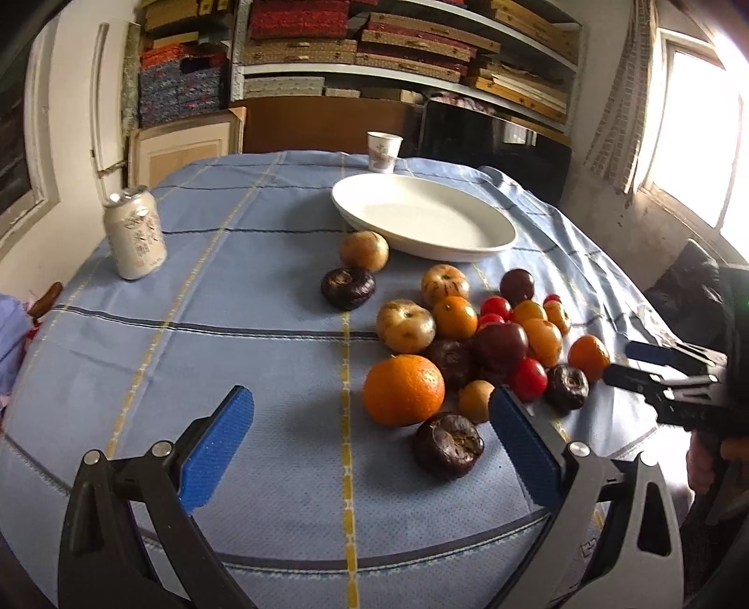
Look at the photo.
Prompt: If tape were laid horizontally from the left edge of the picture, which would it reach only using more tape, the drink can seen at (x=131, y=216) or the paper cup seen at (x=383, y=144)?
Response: the paper cup

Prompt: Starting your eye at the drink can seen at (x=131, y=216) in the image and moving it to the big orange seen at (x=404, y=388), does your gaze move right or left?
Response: right

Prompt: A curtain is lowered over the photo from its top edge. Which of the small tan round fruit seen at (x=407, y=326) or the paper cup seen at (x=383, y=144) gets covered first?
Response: the paper cup

